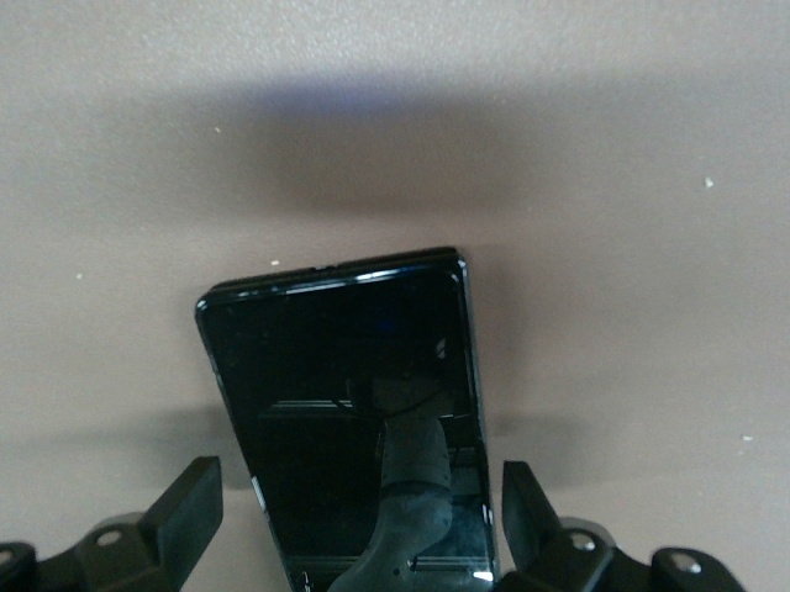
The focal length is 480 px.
**sideways + vertical offset from gripper axis to the phone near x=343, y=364
No need to be exact. Spell it out.**
Left by zero centimetres; up by five centimetres.

**Depth reading at the phone? No need to be exact. Spell it out.**
Thirteen centimetres.

